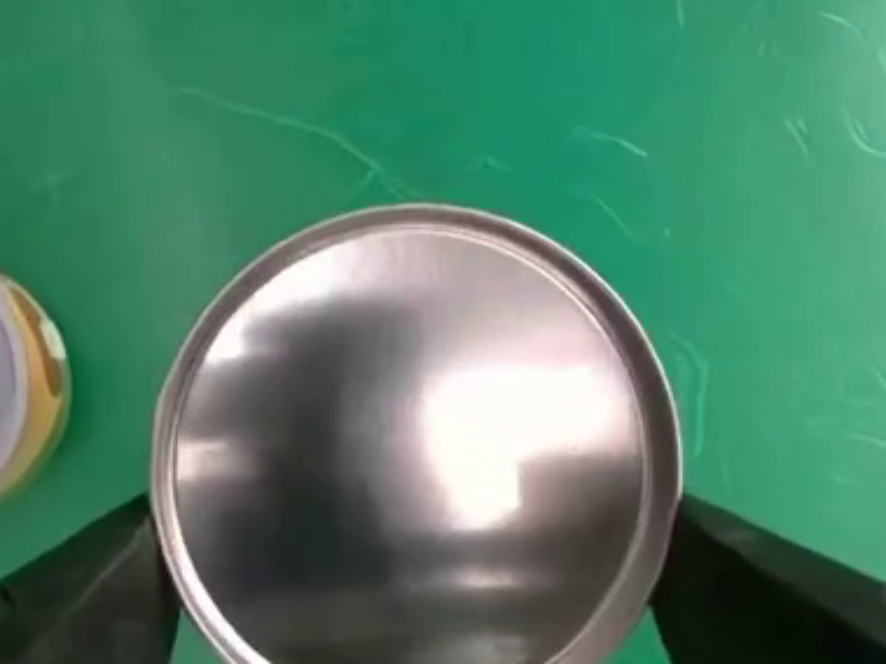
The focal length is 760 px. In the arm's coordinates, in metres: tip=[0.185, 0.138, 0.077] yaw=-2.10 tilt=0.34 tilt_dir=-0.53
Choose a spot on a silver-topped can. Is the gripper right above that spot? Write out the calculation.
Silver-topped can: pixel (414, 471)
Spot straight below the gripper: (435, 528)
Error right in the image: about -0.004 m
Error up in the image: about 0.008 m
Image right, in the arm's axes = (cos(yaw), sin(yaw)) = (cos(-2.10), sin(-2.10)) = (-0.505, -0.863)
Image up, in the arm's axes = (-sin(yaw), cos(yaw)) = (0.863, -0.505)
Move = error right * image right + error up * image up = -0.004 * (-0.505, -0.863) + 0.008 * (0.863, -0.505) = (0.009, -0.001) m
New position = tip + move = (0.185, 0.138) + (0.009, -0.001) = (0.194, 0.137) m
Distance to move = sqrt(0.009^2 + (-0.001)^2) = 0.009 m
Lined up (within 0.02 m)? 0.009 < 0.02, so yes
